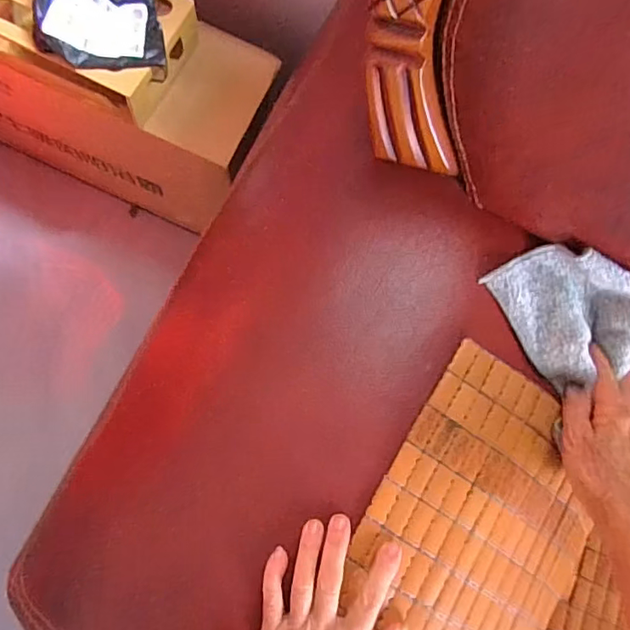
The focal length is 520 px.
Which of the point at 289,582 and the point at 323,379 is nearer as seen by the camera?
the point at 289,582

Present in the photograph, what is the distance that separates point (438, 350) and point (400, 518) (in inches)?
5.60

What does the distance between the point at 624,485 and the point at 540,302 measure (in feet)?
0.52

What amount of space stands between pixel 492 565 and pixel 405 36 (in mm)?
417

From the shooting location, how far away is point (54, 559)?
0.43 m

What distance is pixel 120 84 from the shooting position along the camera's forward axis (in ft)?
2.18

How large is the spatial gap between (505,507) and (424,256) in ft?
0.73

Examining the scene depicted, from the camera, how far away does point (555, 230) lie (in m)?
0.46

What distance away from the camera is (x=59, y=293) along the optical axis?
3.655 ft

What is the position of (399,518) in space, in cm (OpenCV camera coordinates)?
(6.6, 16.1, 40.4)

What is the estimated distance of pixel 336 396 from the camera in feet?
1.42

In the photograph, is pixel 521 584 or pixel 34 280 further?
pixel 34 280

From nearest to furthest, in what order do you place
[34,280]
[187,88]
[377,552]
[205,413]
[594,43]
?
[594,43] < [377,552] < [205,413] < [187,88] < [34,280]

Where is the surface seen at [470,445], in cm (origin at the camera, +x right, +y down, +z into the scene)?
(12.7, 10.8, 42.8)

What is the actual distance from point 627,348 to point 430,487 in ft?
0.69

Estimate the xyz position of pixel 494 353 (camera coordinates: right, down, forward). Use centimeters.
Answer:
(15.3, 3.4, 45.5)

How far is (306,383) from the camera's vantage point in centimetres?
43.7

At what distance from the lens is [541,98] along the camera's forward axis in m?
0.39

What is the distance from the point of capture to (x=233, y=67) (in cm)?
75.4

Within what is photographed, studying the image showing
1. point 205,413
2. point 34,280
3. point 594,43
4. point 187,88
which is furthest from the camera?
point 34,280

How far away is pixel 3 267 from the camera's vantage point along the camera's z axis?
41.51 inches

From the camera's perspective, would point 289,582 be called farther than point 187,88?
No

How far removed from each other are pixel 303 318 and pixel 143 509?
211 mm
